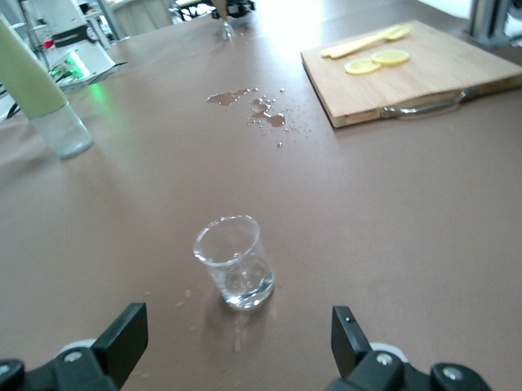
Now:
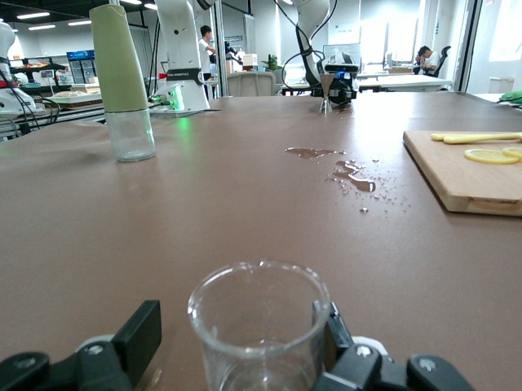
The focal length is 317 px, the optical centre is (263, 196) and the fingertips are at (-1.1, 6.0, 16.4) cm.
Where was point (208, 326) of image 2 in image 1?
[206, 258]
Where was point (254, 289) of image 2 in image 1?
[222, 232]
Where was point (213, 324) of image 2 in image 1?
[208, 257]
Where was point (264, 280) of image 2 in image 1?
[225, 226]
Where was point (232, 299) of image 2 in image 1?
[212, 241]
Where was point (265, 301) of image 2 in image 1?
[230, 236]
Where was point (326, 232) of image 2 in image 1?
[257, 172]
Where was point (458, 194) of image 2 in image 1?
[338, 114]
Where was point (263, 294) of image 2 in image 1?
[227, 233]
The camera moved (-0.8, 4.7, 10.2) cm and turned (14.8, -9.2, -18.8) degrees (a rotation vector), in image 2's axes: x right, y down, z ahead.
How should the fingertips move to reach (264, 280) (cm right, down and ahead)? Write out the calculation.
Same point in image 1: (225, 226)
Lens distortion: small
Without the rotation = (225, 226) rotated by (-14.8, 9.2, 18.8) degrees = (253, 304)
Parallax in y = 304 - 280 = 24 px
Pixels from centre = 304 - 196 = 108 px
Depth = (focal length * move down - pixels from centre * move ahead) / parallax = (317 * 4.7 - 108 * 10.2) / 24 = (1489.9 - 1101.6) / 24 = 388.3 / 24 = 16.2 cm
Right of the camera = (x - centre x) * depth / focal length = (264 - 263) * 16.2 / 317 = 0.1 cm
Down from the camera = (y - centre y) * depth / focal length = (280 - 196) * 16.2 / 317 = 4.3 cm
Offset = (right, down, depth) - fingertips = (0.1, 4.3, 16.2) - (-1.1, 6.0, 16.4) = (1.2, -1.7, -0.2) cm
Is that point where the fingertips would close? maybe
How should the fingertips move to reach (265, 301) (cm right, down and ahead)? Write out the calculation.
Same point in image 1: (230, 236)
Lens distortion: small
Without the rotation = (230, 236) rotated by (-14.8, 9.2, 18.8) degrees = (254, 317)
Parallax in y = 317 - 301 = 16 px
Pixels from centre = 317 - 196 = 121 px
Depth = (focal length * move down - pixels from centre * move ahead) / parallax = (317 * 4.7 - 121 * 10.2) / 16 = (1489.9 - 1234.2) / 16 = 255.7 / 16 = 16.0 cm
Right of the camera = (x - centre x) * depth / focal length = (265 - 263) * 16.0 / 317 = 0.1 cm
Down from the camera = (y - centre y) * depth / focal length = (301 - 196) * 16.0 / 317 = 5.3 cm
Offset = (right, down, depth) - fingertips = (0.1, 5.3, 16.0) - (-1.1, 6.0, 16.4) = (1.2, -0.7, -0.4) cm
Is that point where the fingertips would close? yes
